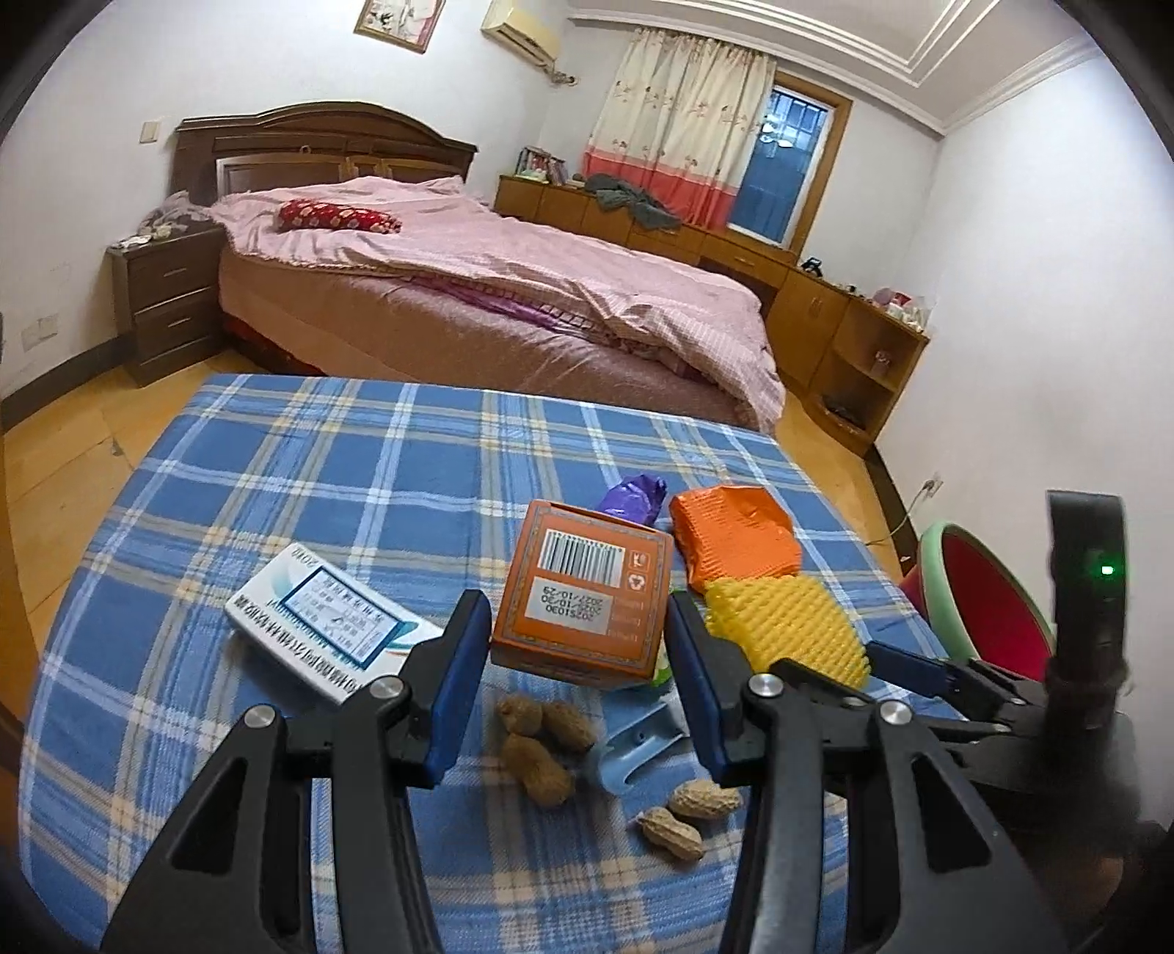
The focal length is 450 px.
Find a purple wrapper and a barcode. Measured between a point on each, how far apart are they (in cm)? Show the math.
Purple wrapper: pixel (637, 498), depth ≈ 26.6 cm
Barcode: pixel (569, 555), depth ≈ 11.6 cm
Difference in the image plane ≈ 3.8 cm
Depth difference = 26.6 - 11.6 = 15.0 cm
Straight-line distance = sqrt(difference in the image plane^2 + depth difference^2) = sqrt(3.8^2 + 15.0^2) = 15.5 cm
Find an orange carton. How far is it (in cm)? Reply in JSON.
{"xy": [585, 597], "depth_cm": 11.3}
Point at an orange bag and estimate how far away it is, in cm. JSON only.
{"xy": [731, 531], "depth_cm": 26.8}
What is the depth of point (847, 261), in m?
2.646
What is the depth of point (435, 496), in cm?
25.2
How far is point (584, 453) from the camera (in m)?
0.334
